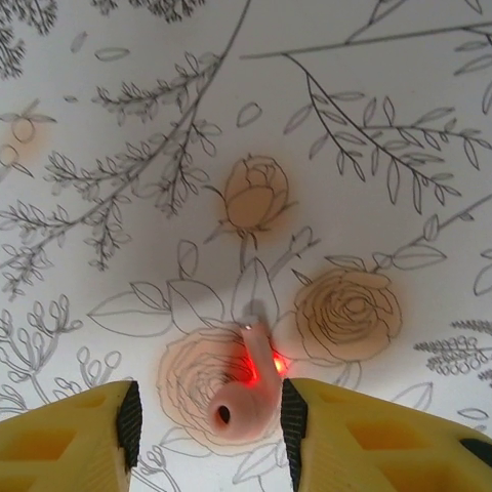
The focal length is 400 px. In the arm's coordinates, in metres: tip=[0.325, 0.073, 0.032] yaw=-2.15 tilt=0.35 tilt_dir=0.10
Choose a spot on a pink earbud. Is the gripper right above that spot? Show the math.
Pink earbud: at (243, 407)
Spot straight below the gripper: (227, 359)
Gap right in the image ≈ 0.005 m
Gap up in the image ≈ -0.010 m
Image right, in the arm's axes = (cos(yaw), sin(yaw)) = (cos(-2.15), sin(-2.15)) = (-0.547, -0.837)
Image up, in the arm's axes = (-sin(yaw), cos(yaw)) = (0.837, -0.547)
Move = gap right × image right + gap up × image up = 0.005 × (-0.547, -0.837) + (-0.010) × (0.837, -0.547) = (-0.011, 0.001) m
Goal = tip + move = (0.325, 0.073) + (-0.011, 0.001) = (0.314, 0.074) m
Distance to move = √((-0.011)² + 0.001²) = 0.011 m
Lined up (within 0.02 m)? 0.011 < 0.02, so yes
